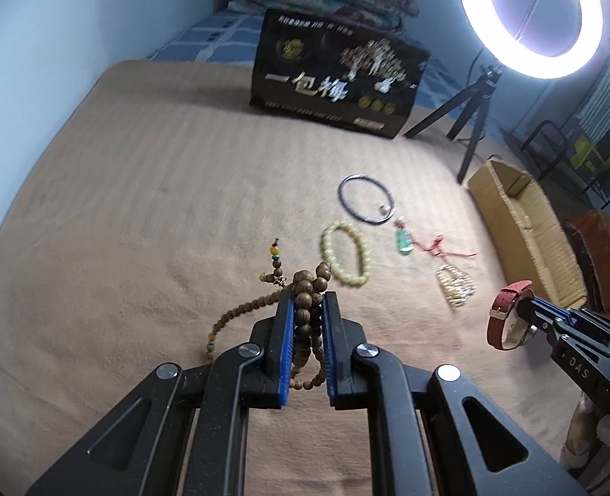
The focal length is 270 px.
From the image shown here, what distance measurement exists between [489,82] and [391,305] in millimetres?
359

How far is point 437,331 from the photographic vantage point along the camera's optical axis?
238mm

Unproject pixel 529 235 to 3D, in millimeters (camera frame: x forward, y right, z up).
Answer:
(355, 408, 14)

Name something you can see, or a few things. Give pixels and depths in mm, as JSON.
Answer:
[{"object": "tan blanket", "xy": [154, 218], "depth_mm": 230}]

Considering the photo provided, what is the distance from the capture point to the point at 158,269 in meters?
0.209

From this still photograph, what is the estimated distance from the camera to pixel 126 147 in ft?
0.854

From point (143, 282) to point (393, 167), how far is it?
1.102 feet

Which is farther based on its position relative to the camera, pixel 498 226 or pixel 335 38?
pixel 498 226

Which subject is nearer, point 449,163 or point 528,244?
point 528,244

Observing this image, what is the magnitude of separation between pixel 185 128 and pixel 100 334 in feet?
0.866

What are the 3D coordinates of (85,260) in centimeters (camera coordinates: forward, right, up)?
(19.1, -21.0, -1.6)

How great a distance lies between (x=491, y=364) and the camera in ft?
0.755

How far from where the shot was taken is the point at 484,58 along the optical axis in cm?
109.8

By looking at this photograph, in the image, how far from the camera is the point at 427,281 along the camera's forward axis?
10.48 inches

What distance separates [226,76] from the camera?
14.69 inches

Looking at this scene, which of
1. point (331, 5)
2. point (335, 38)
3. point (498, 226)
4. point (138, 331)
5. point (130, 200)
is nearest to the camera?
point (138, 331)

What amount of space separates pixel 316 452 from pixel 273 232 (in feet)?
0.663

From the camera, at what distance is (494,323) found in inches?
6.51
